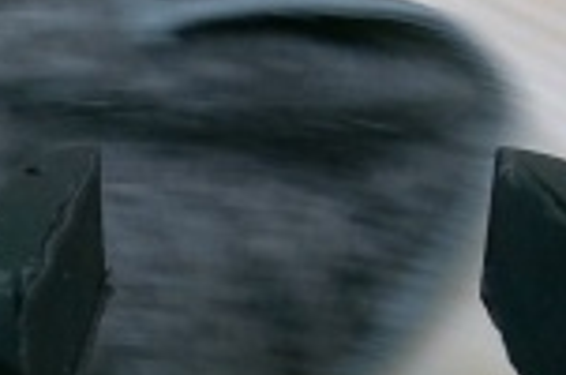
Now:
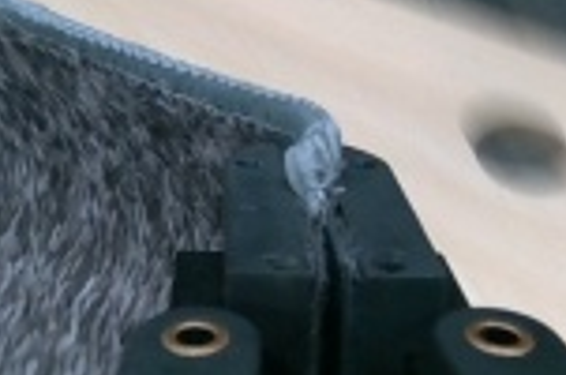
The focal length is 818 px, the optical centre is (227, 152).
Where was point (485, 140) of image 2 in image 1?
out of view
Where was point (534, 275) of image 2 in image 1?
out of view
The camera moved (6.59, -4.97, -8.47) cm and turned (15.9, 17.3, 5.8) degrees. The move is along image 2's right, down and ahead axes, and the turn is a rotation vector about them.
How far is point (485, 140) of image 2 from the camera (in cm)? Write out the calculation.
Same point in image 1: out of view, so can't triangulate
Depth by eye ≈ 39.7 cm
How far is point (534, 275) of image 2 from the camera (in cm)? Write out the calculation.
Same point in image 1: out of view, so can't triangulate
Depth by eye ≈ 34.1 cm
